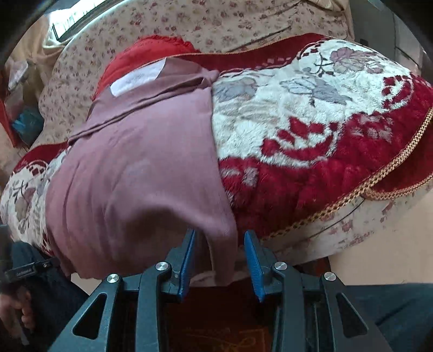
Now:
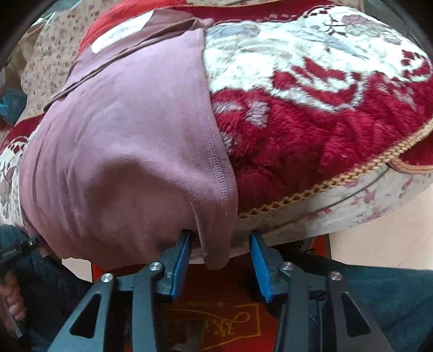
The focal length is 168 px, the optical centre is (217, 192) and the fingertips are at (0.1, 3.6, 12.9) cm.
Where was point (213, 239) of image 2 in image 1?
[221, 263]
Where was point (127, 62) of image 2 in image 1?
[149, 118]
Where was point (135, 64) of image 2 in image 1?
[157, 123]
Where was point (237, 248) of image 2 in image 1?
[239, 272]
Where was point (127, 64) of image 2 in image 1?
[149, 120]
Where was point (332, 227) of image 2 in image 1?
[317, 253]
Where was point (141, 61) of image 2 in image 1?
[162, 120]
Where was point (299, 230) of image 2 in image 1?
[287, 257]
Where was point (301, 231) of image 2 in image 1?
[290, 258]
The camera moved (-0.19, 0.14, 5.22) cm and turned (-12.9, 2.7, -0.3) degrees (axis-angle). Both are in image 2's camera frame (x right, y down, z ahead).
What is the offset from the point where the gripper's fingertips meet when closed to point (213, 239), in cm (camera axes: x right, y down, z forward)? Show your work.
Same point in image 1: (221, 263)
Lens distortion: too large to triangulate
Depth by eye ≈ 10.3 cm
Right of the camera = (x - centre x) * depth / focal length = (213 - 217) * 10.3 / 168 = -0.2 cm
Down from the camera = (y - centre y) * depth / focal length = (239 - 192) * 10.3 / 168 = 2.9 cm
Offset = (right, down, depth) - fingertips = (-0.2, 2.9, 10.3) - (0.1, 3.6, 12.9) = (-0.3, -0.7, -2.6) cm
Between the fingers? maybe
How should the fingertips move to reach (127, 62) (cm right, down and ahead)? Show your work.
Same point in image 1: (149, 118)
Lens distortion: too large to triangulate
Depth by eye ≈ 14.9 cm
Right of the camera ≈ -12.1 cm
Down from the camera ≈ -17.3 cm
Offset = (right, down, depth) - fingertips = (-12.1, -17.3, 14.9) - (0.1, 3.6, 12.9) = (-12.2, -20.9, 2.0) cm
Between the fingers? no
